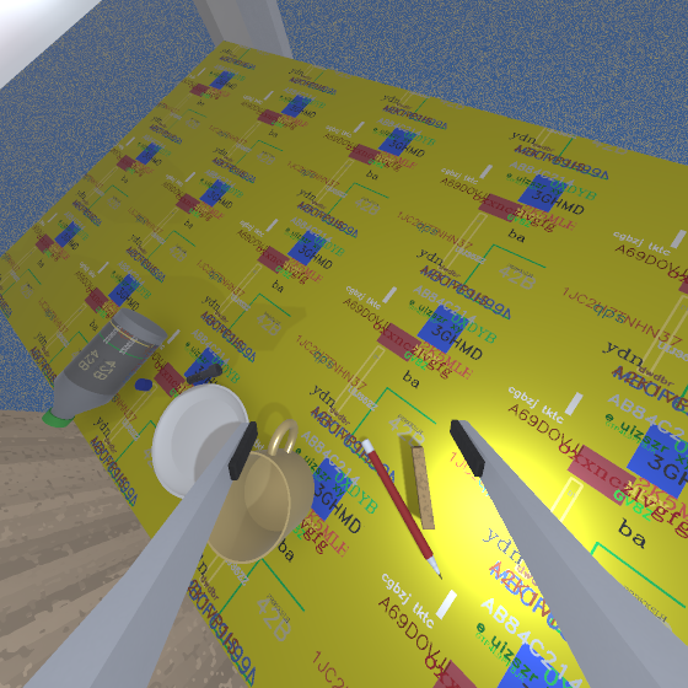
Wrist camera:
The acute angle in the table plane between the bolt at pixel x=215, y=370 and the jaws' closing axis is 18 degrees.
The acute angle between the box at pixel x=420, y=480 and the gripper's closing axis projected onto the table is 87 degrees.
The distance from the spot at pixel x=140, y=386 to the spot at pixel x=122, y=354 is 5cm.
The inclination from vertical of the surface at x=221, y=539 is 1 degree.
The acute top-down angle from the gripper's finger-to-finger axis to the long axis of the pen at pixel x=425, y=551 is 61 degrees.
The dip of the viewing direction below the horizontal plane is 69 degrees.
